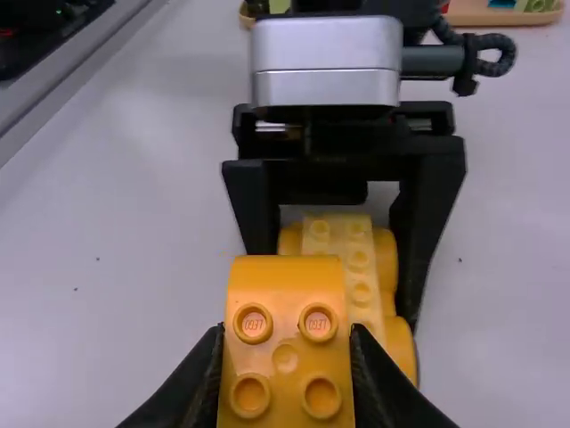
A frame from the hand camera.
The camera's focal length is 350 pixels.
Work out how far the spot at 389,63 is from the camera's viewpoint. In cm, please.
About 9.2 centimeters
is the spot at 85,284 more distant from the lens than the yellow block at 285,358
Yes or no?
Yes
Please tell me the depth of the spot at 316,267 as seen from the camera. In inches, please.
About 4.0 inches
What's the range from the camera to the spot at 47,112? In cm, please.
About 31.8 centimeters
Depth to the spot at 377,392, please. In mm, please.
About 63 millimeters
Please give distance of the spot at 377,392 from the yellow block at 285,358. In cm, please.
About 2.9 centimeters
